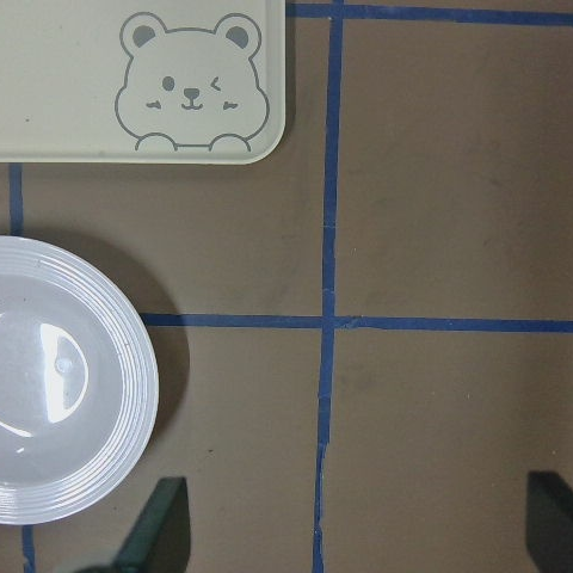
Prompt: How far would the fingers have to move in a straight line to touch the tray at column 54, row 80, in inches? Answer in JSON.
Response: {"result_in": 15.4}

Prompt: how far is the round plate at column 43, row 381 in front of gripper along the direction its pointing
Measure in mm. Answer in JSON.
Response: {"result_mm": 279}

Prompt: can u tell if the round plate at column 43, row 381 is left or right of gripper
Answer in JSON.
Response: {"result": "left"}

